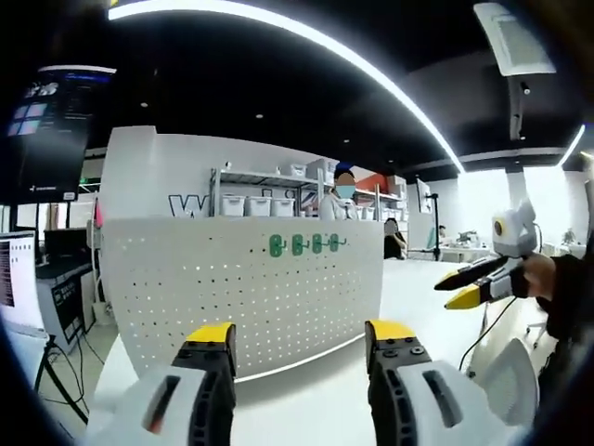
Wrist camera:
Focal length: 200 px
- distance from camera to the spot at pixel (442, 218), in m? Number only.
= 4.153
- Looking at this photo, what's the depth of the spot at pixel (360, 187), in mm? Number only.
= 4273
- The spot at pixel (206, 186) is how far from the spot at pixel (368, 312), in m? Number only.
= 2.738
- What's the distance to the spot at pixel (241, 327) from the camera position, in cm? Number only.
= 35.5
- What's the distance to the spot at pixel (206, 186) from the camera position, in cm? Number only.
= 260.7
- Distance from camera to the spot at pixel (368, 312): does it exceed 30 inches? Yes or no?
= no
